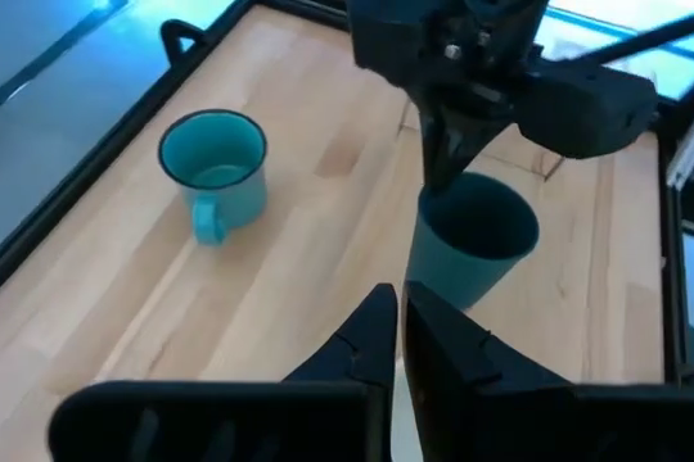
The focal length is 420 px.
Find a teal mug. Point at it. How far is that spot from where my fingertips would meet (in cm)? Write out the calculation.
Where the fingertips would meet: at (392, 308), depth: about 11.0 cm
Teal mug: at (213, 143), depth: about 50.0 cm
Ahead = object depth - fingertip depth = 50.0 - 11.0 = 39.0 cm
Right of the fingertips: about -17.8 cm
Down from the fingertips: about -13.1 cm
Straight-line distance = sqrt(ahead^2 + right^2 + down^2) = sqrt(39.0^2 + (-17.8)^2 + (-13.1)^2) = 44.8 cm
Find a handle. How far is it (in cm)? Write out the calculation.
Location: (211, 232)
Edges: (197, 198), (215, 246)
Size in the image = sqrt((215 - 197)^2 + (246 - 198)^2) = 51 px
Actual size: about 5.5 cm
Distance = focal length * actual size / size in the image = 420 * 5.5 / 51 = 45.3 cm
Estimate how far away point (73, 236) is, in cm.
47.9
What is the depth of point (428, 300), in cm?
9.2
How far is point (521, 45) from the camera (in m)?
0.23
